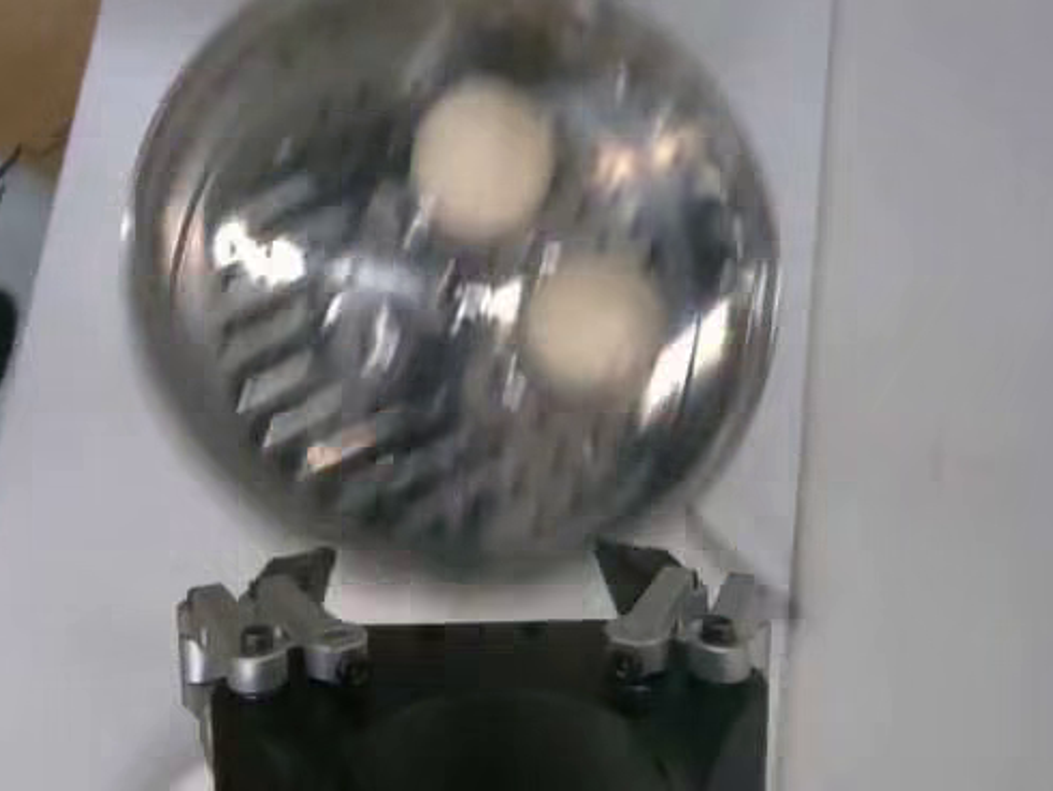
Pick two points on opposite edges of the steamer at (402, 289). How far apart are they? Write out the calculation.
Actual size ≈ 28.8 cm
Opposite edges: (130, 289), (774, 289)
Size in the image = 774 - 130 = 644 px
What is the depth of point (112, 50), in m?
0.529
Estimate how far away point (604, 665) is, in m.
0.157
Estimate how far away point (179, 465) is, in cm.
50.1
